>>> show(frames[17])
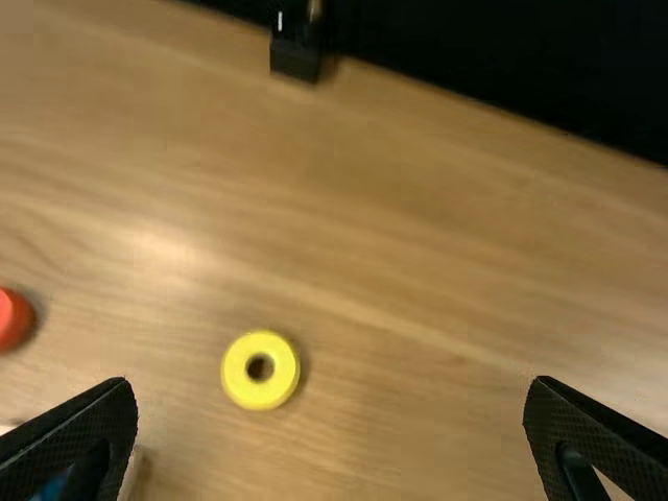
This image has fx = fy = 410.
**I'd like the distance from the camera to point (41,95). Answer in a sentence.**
The depth is 0.332 m.

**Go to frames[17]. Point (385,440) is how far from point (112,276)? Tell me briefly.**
Just about 0.214 m.

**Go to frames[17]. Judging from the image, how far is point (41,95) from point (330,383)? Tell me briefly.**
Looks like 0.329 m.

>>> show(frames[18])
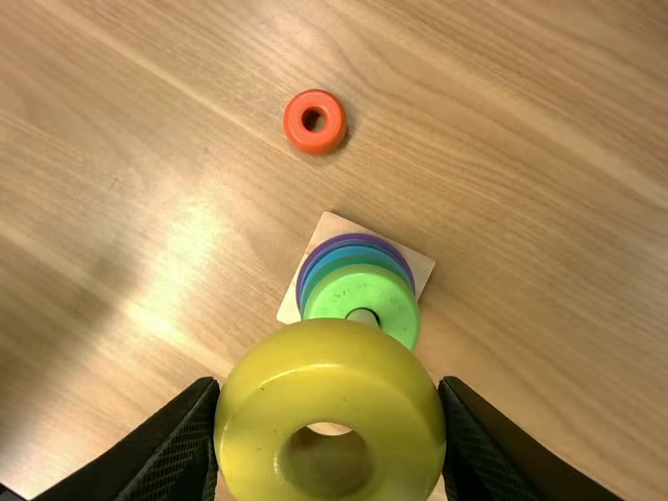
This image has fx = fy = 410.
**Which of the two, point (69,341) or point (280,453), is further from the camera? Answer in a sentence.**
I'd go with point (69,341).

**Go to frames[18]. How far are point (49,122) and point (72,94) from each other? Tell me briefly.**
About 0.028 m apart.

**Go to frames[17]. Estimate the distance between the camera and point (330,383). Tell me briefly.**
Looks like 0.267 m.

